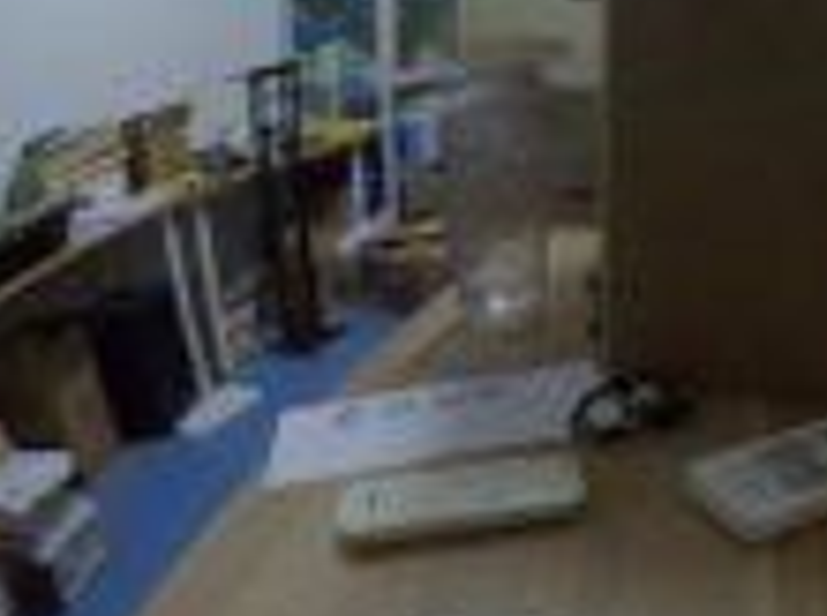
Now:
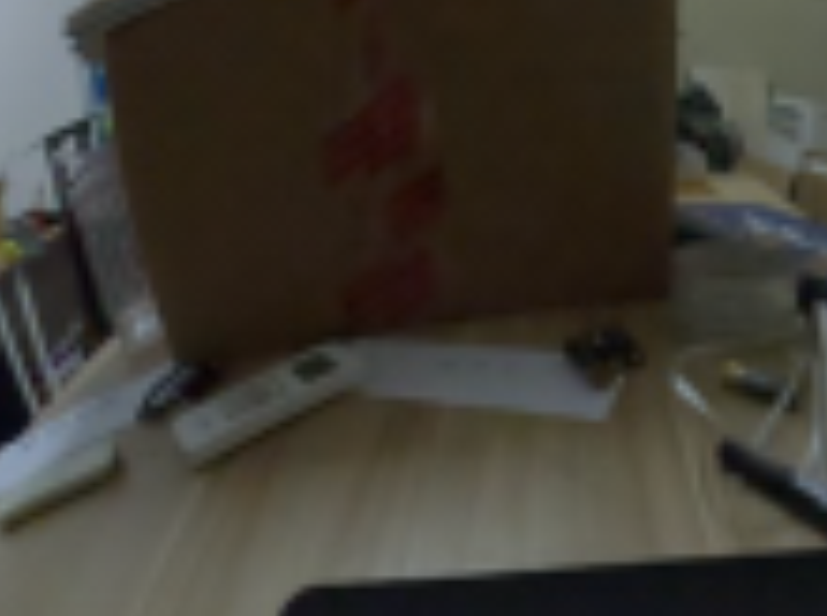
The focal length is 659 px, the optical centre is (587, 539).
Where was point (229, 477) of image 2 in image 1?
[801, 567]
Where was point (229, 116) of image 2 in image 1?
[791, 95]
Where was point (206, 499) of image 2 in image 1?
[788, 600]
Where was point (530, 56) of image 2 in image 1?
out of view
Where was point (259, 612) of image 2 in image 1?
out of view
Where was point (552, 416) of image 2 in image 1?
out of view
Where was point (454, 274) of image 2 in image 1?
out of view
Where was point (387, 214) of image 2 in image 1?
out of view
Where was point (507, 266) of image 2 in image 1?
out of view
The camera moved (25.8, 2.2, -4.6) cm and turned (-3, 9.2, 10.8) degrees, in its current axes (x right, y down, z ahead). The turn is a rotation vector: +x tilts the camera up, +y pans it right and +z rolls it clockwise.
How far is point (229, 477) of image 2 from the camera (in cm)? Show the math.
In image 1: (801, 567)
Lens distortion: too large to triangulate
Depth by eye ≈ 34.3 cm
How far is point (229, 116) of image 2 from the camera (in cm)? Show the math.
In image 1: (791, 95)
Lens distortion: too large to triangulate
Depth by eye ≈ 32.3 cm
